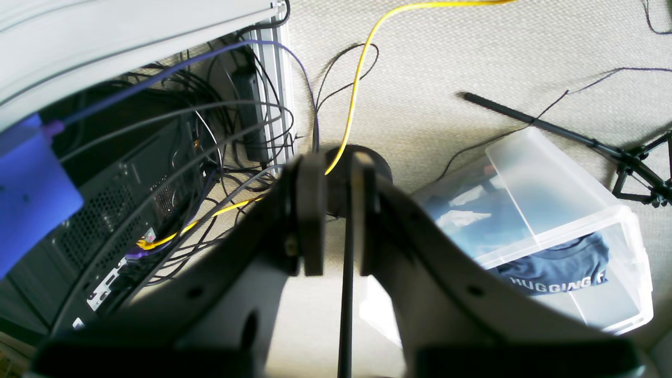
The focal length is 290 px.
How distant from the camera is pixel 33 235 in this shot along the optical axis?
0.401 ft

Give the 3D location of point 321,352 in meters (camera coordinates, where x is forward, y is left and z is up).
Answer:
(1.404, 0.079, -0.795)

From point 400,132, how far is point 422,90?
0.108 metres

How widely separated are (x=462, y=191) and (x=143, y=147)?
68.6 centimetres

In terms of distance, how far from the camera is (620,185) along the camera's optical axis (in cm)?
68.7

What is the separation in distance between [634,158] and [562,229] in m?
0.417

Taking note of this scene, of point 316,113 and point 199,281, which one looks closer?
point 199,281

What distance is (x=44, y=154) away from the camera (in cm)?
12.6

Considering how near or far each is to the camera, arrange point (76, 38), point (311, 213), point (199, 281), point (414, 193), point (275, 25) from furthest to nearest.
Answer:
point (414, 193)
point (275, 25)
point (76, 38)
point (311, 213)
point (199, 281)

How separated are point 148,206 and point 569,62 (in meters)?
0.850

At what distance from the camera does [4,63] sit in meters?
0.110

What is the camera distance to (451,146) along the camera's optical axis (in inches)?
27.43

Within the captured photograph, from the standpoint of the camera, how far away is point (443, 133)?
67.7 centimetres

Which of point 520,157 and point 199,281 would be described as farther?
point 520,157

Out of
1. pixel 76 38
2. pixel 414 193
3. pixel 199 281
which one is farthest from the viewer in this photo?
pixel 414 193

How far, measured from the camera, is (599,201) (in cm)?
43.3

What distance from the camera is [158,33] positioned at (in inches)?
7.73

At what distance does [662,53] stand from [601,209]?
0.401m

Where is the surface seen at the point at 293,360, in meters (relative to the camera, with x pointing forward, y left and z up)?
(1.474, 0.227, -0.879)

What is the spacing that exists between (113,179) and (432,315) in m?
0.504

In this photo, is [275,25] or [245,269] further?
[275,25]

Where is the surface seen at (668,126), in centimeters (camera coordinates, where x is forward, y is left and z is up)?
(62.9, -74.2, 14.1)

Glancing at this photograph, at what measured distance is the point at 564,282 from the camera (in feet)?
2.051
